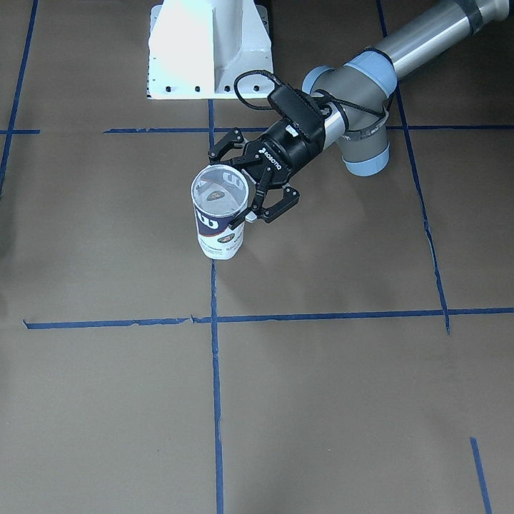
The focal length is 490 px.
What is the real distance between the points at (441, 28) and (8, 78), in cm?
84.5
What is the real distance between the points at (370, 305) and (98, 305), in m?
0.468
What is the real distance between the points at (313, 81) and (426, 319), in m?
0.464
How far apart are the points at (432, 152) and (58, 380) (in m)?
0.823
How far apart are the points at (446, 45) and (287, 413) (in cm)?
66.9
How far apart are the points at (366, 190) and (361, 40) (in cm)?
40.0
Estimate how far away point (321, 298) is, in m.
0.855
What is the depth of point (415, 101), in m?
1.058
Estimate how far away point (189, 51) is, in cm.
102.7
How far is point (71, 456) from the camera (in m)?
0.744
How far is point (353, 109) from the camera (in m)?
0.698
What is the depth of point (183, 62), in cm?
104.8
